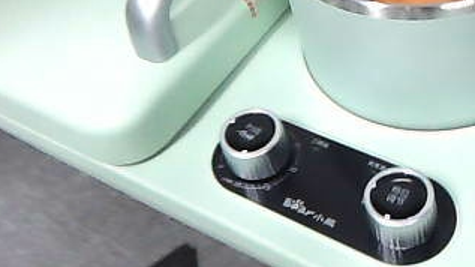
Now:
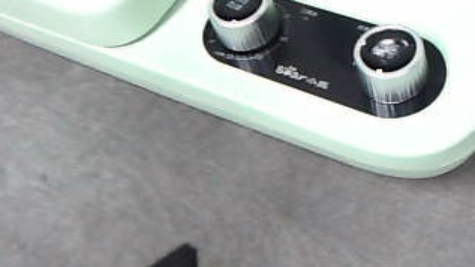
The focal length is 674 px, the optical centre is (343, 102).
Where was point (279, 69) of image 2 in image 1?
[286, 202]
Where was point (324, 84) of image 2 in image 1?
[331, 222]
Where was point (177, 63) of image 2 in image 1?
[184, 187]
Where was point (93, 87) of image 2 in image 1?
[96, 195]
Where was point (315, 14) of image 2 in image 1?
[326, 145]
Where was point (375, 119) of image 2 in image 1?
[381, 264]
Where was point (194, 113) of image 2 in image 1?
[196, 231]
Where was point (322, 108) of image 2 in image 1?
[328, 247]
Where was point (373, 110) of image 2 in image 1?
[380, 254]
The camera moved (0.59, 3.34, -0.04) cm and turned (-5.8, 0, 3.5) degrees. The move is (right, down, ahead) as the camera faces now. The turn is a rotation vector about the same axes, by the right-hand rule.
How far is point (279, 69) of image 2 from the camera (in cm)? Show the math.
Match in image 1: (286, 202)
Lens distortion: small
Without the rotation = (286, 202) rotated by (5.8, 0, -3.5) degrees = (291, 136)
Parallax in y = 136 - 69 = 67 px
Pixels from centre = 136 - 102 = 34 px
Depth = (focal length · move down - pixels from centre · move ahead) / parallax = (674 · 3.34 - 34 · (-0.04)) / 67 = (2251.16 - (-1.36)) / 67 = 2252.52 / 67 = 33.6 cm
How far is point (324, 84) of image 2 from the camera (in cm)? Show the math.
Match in image 1: (331, 222)
Lens distortion: small
Without the rotation = (331, 222) rotated by (5.8, 0, -3.5) degrees = (336, 153)
Parallax in y = 153 - 84 = 69 px
Pixels from centre = 153 - 102 = 51 px
Depth = (focal length · move down - pixels from centre · move ahead) / parallax = (674 · 3.34 - 51 · (-0.04)) / 69 = (2251.16 - (-2.04)) / 69 = 2253.2 / 69 = 32.7 cm
